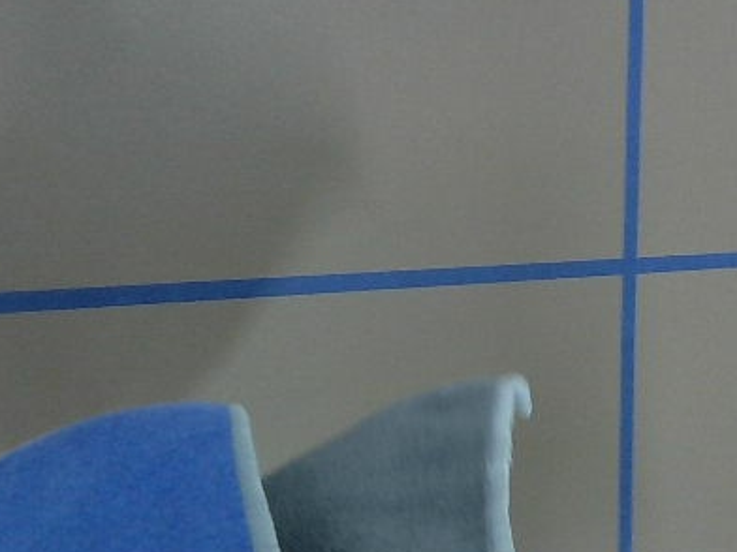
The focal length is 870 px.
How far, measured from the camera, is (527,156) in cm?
49.2

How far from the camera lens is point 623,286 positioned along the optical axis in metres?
0.52

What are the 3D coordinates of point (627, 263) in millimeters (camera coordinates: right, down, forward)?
(157, -7, 519)

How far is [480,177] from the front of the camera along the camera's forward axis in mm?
485

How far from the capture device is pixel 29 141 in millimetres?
415

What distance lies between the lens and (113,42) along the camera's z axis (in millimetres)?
421

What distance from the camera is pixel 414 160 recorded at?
47.2cm

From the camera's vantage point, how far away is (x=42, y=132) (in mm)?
416

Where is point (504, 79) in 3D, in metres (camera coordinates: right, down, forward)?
(0.076, -0.109, 0.483)

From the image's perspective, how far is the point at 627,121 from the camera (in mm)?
509

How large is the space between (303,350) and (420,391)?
0.07 meters

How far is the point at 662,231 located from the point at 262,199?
246 millimetres

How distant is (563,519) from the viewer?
525 mm

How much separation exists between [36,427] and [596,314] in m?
0.32

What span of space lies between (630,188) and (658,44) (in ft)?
0.28

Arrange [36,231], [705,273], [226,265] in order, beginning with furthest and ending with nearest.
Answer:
1. [705,273]
2. [226,265]
3. [36,231]

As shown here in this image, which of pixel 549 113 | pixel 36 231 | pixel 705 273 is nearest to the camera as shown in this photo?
pixel 36 231

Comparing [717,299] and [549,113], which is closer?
[549,113]

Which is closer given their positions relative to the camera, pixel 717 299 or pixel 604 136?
pixel 604 136

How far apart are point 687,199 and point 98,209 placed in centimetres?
34.1

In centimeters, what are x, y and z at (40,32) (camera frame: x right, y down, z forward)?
(-14.9, -11.1, 41.2)

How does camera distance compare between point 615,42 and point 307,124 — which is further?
point 615,42

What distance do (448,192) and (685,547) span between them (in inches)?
11.39
